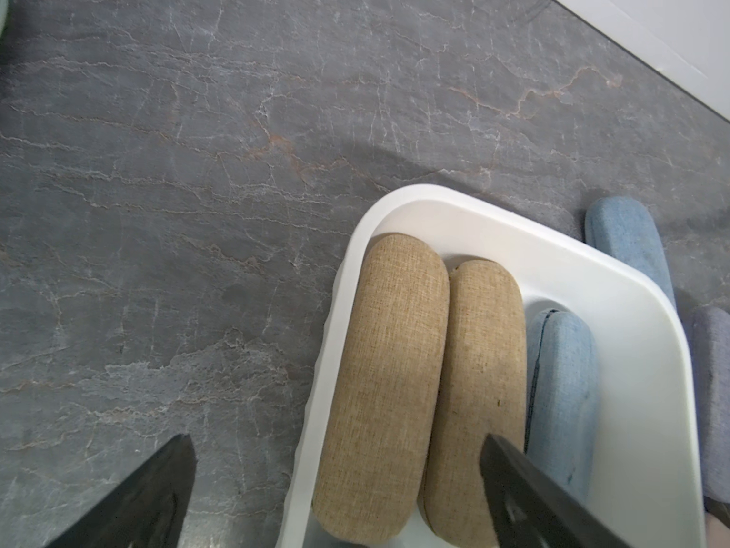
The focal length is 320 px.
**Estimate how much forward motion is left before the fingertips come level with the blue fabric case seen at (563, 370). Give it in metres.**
0.103 m

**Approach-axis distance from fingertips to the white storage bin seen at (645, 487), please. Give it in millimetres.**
63 mm

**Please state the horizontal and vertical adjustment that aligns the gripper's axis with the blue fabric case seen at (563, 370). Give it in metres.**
right: 0.153 m and down: 0.072 m

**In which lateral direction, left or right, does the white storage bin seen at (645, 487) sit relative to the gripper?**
right

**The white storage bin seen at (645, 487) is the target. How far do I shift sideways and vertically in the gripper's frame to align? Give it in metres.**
right: 0.201 m and down: 0.129 m

